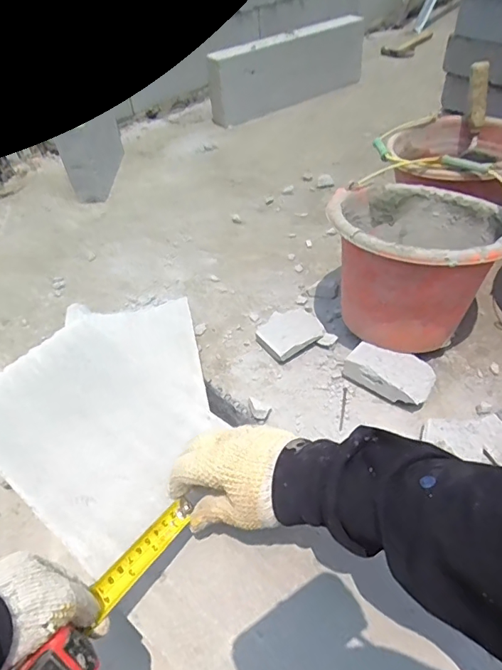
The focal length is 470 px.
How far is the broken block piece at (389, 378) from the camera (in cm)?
75.8
